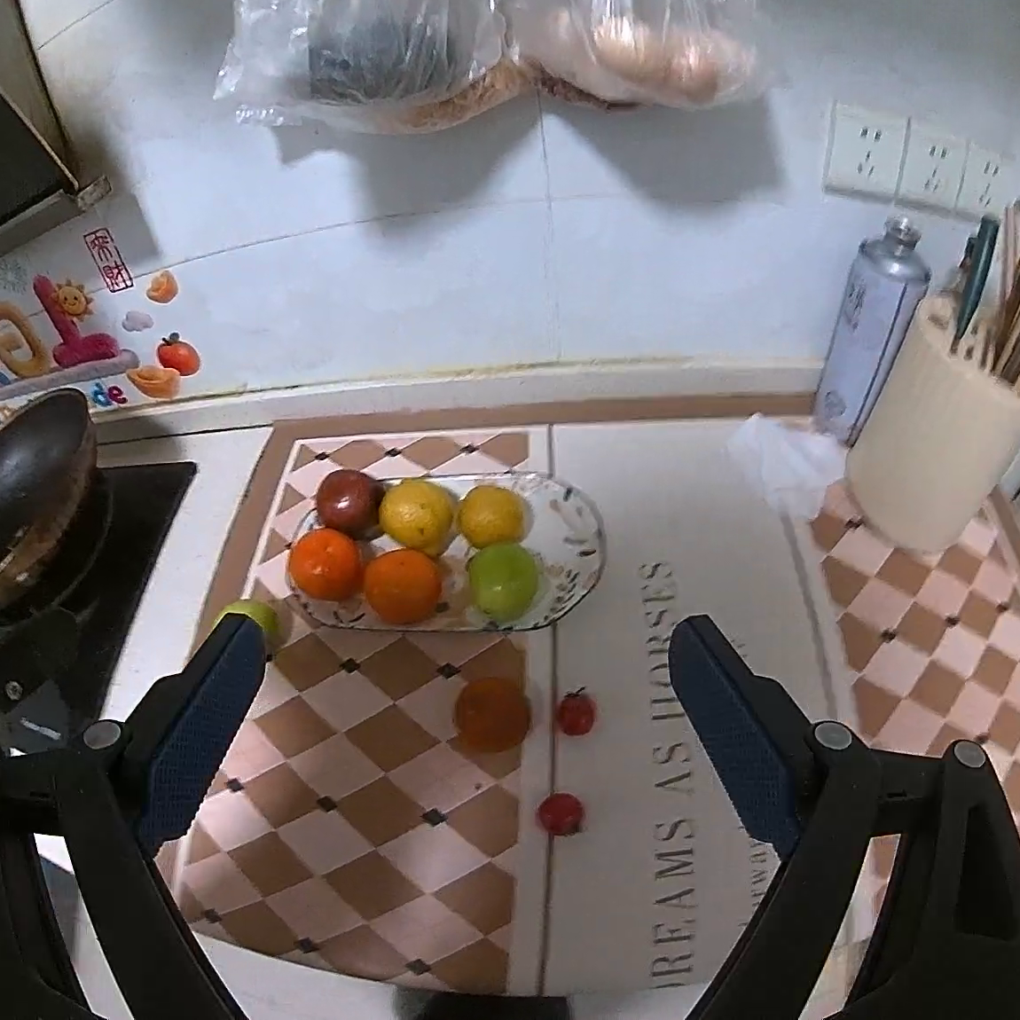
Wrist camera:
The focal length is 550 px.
1. is the darker orange fruit near (402, 581) more than 81 millimeters across
Nope
2. Is the width of the green apple near (505, 577) larger than 120 millimeters?
Nope
3. Is the green apple near (505, 577) found to the left or right of the frying pan near (7, 509) in this wrist-cam image?
Right
4. right or left: where does the fruit plate near (564, 541) have to go to get to the frying pan near (7, 509)?
Left
5. Is the frying pan near (7, 509) sitting left or right of the darker orange fruit near (402, 581) in the photo?
Left
